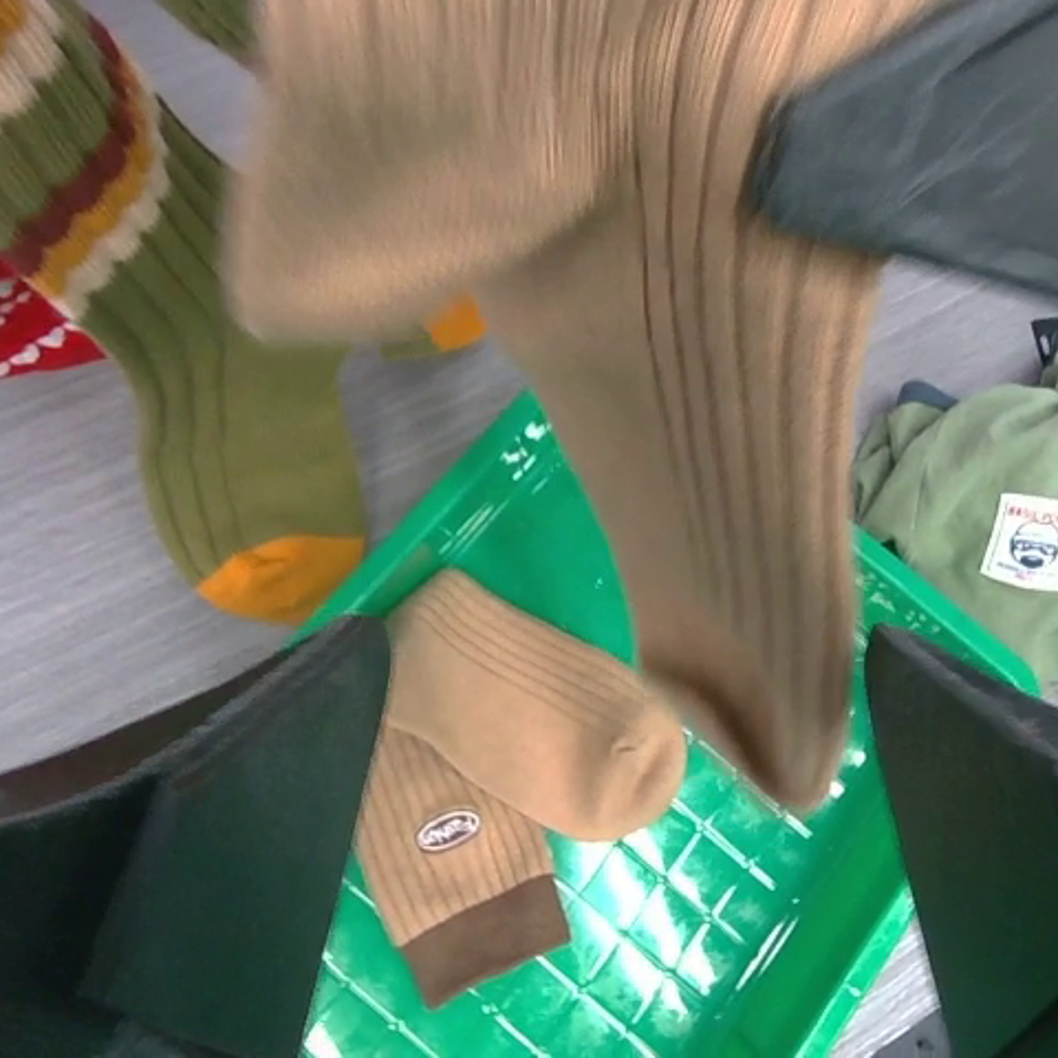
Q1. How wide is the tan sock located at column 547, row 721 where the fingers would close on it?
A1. 7 centimeters

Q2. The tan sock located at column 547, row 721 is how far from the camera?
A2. 37 centimeters

